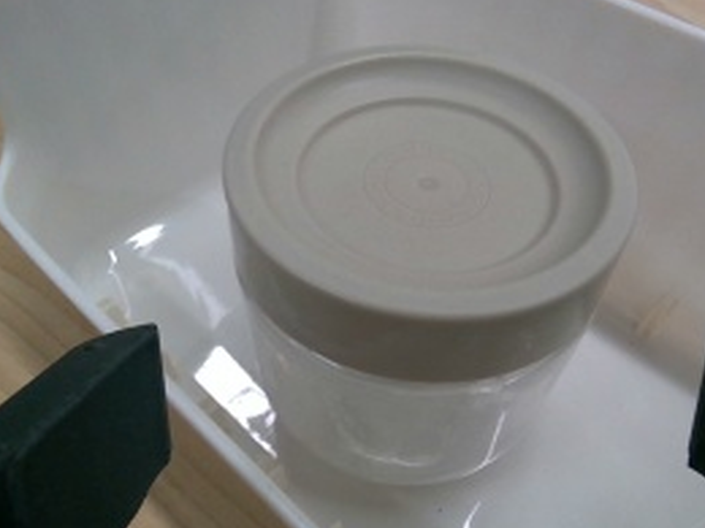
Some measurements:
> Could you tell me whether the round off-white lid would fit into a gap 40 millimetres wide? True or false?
False.
